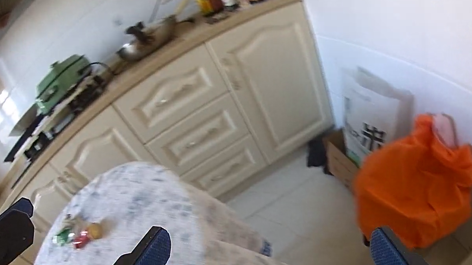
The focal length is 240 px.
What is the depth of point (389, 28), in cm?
53.3
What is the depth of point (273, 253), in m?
0.957
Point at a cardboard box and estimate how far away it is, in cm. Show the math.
Pixel: (342, 168)
Edges: (329, 134), (351, 187)
Size in pixels = √((351 - 329)² + (187 - 134)²) = 57 px
True size ≈ 24.2 cm
Distance from the camera = focal length · true size / size in pixels = 240 · 24.2 / 57 = 101.9 cm
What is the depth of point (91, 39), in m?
0.934
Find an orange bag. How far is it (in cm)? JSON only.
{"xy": [412, 186], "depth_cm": 55.8}
